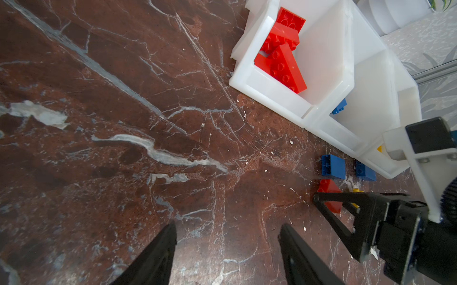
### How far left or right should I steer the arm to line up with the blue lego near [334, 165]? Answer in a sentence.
Laterally, the blue lego near [334, 165] lies away from the gripper tips by 0.170 m right.

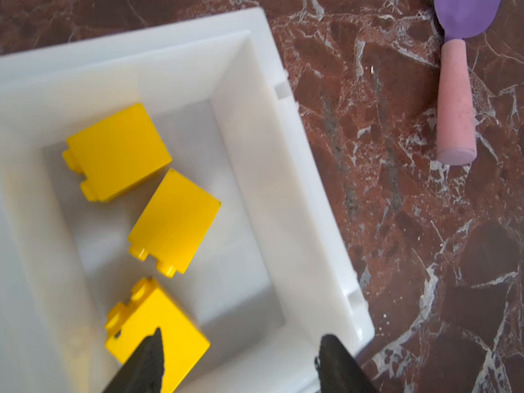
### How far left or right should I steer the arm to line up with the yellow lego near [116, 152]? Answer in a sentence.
Laterally, the yellow lego near [116, 152] lies away from the gripper tips by 0.058 m left.

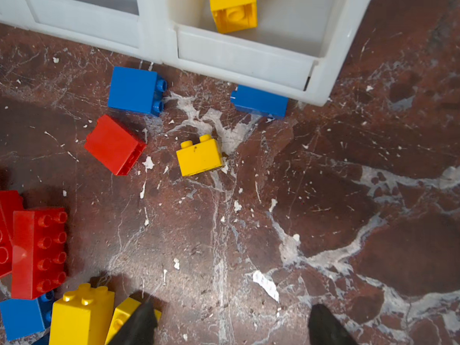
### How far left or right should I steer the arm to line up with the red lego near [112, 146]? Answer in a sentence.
Laterally, the red lego near [112, 146] lies away from the gripper tips by 0.091 m left.

